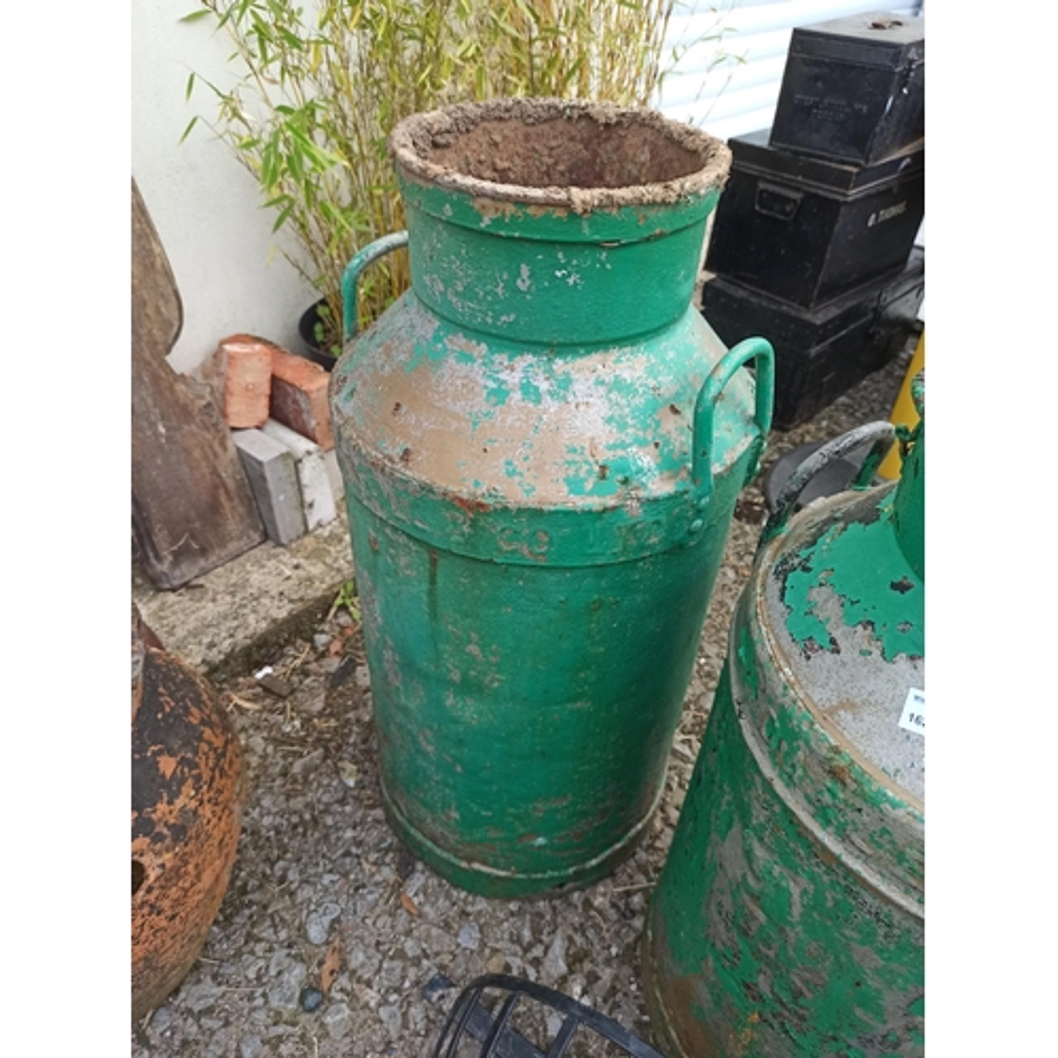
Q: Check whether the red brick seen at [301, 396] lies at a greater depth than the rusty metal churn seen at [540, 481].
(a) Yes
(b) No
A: a
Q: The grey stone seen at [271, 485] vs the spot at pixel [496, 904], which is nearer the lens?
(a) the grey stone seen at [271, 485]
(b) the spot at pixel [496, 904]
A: b
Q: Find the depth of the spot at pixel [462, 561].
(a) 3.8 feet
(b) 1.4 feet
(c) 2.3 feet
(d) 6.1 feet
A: a
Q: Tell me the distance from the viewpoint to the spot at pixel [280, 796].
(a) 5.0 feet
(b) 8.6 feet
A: a
